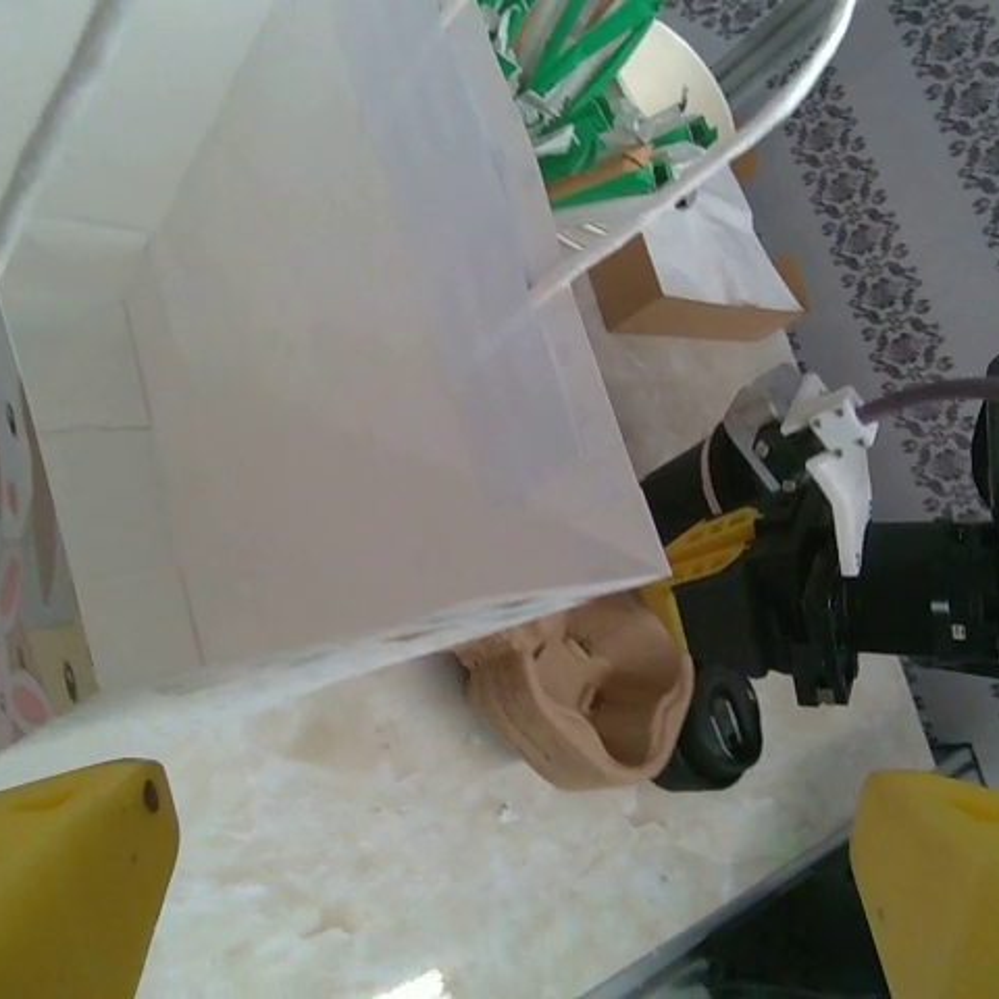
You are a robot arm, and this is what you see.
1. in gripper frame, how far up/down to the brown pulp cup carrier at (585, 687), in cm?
Go 21 centimeters down.
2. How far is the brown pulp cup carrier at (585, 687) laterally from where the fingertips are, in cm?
Should be 4 centimeters to the right.
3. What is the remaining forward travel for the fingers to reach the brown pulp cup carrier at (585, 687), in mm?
The brown pulp cup carrier at (585, 687): 286 millimeters.
